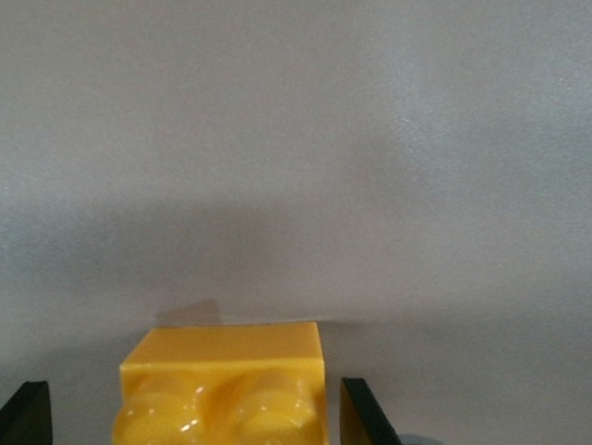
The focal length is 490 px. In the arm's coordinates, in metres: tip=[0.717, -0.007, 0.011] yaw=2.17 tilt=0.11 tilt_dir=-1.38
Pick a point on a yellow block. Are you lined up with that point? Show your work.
Yellow block: at (234, 393)
Going straight down, the gripper lands at: (197, 389)
Offset right in the picture ~ 0.015 m
Offset up in the picture ~ 0.007 m
Picture right, in the arm's axes = (cos(yaw), sin(yaw)) = (cos(2.17), sin(2.17)) = (-0.564, 0.826)
Picture up, in the arm's axes = (-sin(yaw), cos(yaw)) = (-0.826, -0.564)
Move = offset right * picture right + offset up * picture up = 0.015 * (-0.564, 0.826) + 0.007 * (-0.826, -0.564) = (-0.014, 0.008) m
New position = tip + move = (0.717, -0.007) + (-0.014, 0.008) = (0.703, 0.001) m
Distance to move = sqrt((-0.014)**2 + 0.008**2) = 0.016 m
Lined up (within 0.02 m)? 0.016 < 0.02, so yes
